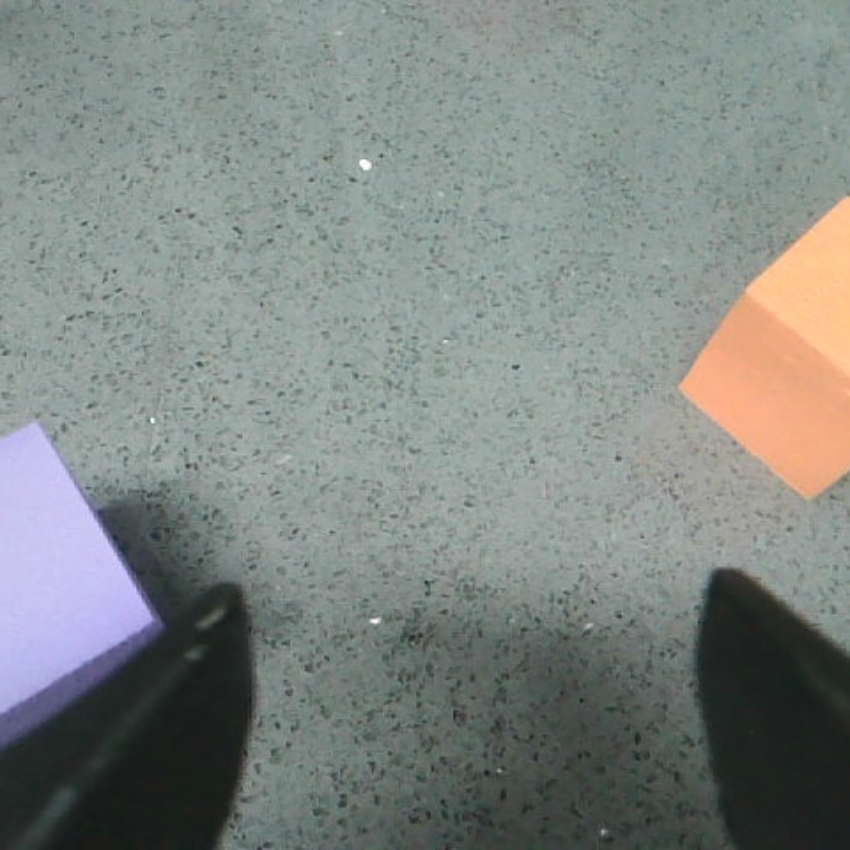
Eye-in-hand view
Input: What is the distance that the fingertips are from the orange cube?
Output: 0.186m in a straight line.
